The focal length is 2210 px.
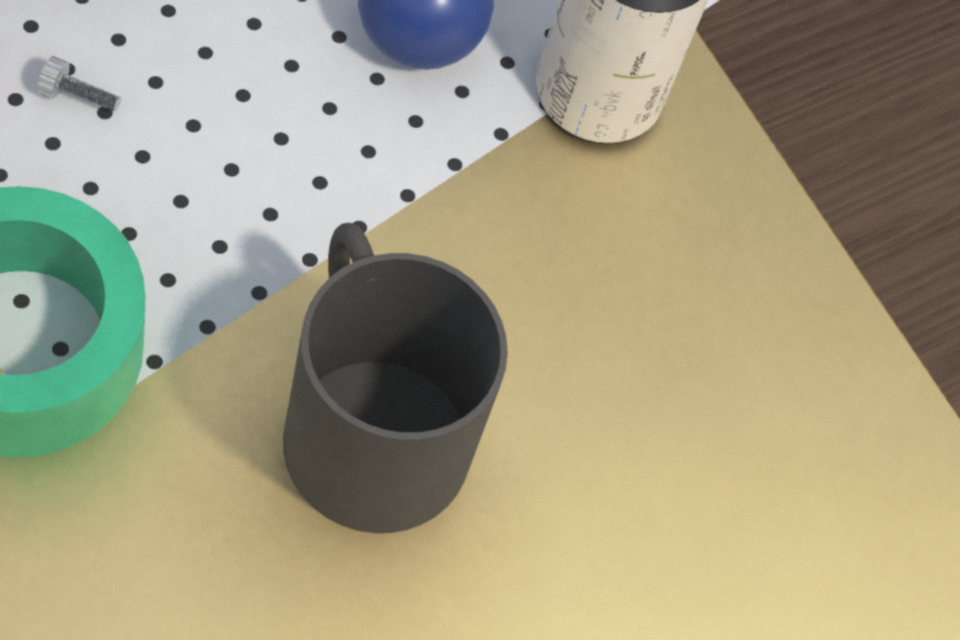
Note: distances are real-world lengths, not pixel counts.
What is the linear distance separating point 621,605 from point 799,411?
13.6 centimetres

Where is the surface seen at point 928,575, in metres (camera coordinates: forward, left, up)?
(1.021, -0.207, -0.118)

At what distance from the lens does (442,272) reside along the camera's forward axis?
0.94 m

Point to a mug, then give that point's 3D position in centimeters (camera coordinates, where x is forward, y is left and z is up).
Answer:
[390, 376], at (102.1, 4.1, -2.6)

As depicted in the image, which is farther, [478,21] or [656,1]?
[478,21]

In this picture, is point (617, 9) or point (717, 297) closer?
point (617, 9)

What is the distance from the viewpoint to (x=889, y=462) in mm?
1044

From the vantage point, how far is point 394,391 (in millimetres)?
1017

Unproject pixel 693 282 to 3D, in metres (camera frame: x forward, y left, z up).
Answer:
(1.073, -0.104, 0.018)

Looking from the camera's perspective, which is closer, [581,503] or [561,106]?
[581,503]

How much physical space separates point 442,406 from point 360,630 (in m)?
0.11

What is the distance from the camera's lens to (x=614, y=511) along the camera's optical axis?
1.01 metres

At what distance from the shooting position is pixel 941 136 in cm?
210.3

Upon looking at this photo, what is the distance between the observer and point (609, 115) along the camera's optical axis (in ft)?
3.52

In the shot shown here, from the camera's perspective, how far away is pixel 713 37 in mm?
2115

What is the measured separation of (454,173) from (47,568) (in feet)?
0.92

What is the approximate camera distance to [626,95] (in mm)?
1058

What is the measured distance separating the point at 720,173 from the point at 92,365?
1.109 ft
